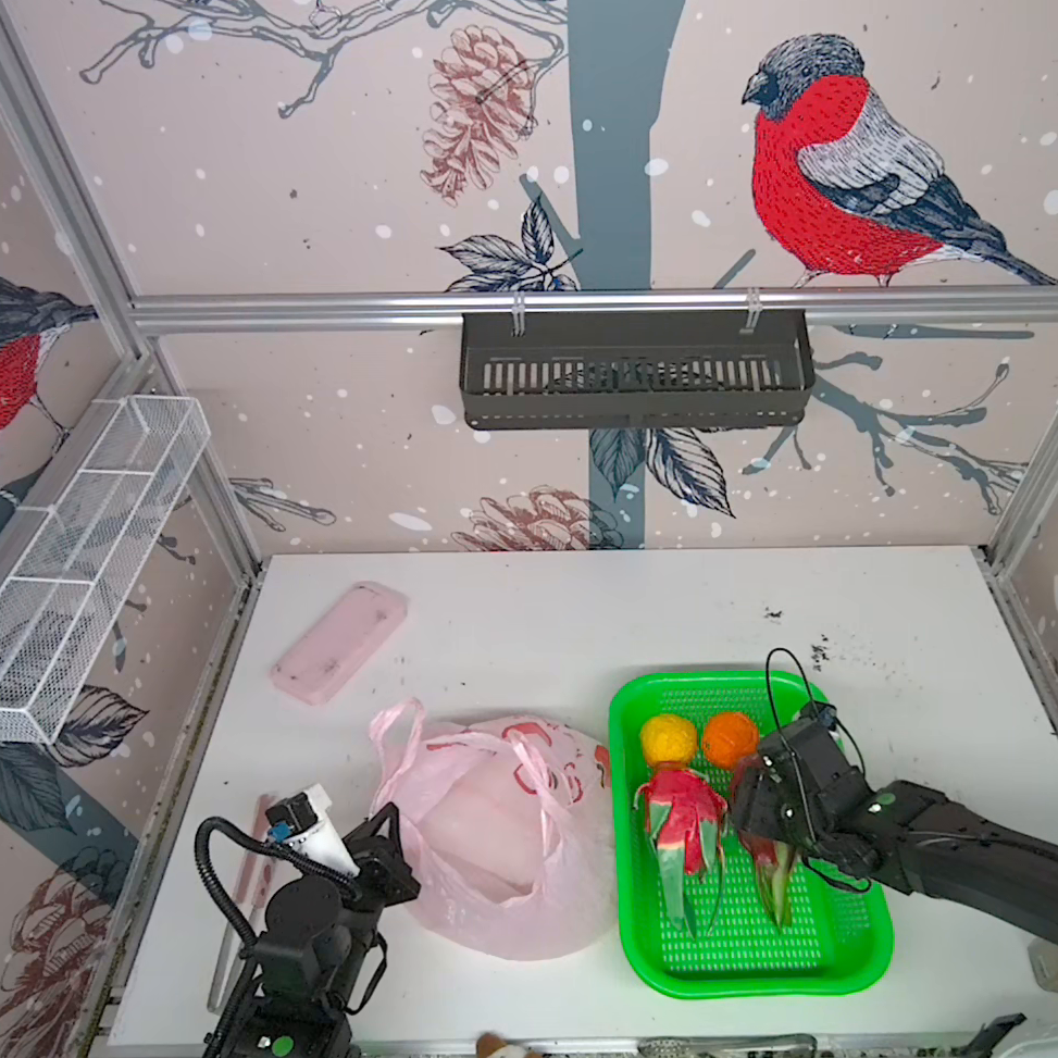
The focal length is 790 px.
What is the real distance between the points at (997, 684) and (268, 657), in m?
1.029
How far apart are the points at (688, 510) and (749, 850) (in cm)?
55.4
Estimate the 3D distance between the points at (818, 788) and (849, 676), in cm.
46.7
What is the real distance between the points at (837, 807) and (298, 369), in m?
0.861
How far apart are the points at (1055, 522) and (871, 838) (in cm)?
80.3
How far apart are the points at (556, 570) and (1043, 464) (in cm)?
73.5
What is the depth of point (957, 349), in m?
1.036
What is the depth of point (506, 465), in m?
1.181
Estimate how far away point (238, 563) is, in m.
1.263
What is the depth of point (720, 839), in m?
0.859
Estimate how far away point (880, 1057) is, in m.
0.810
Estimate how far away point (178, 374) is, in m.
1.040
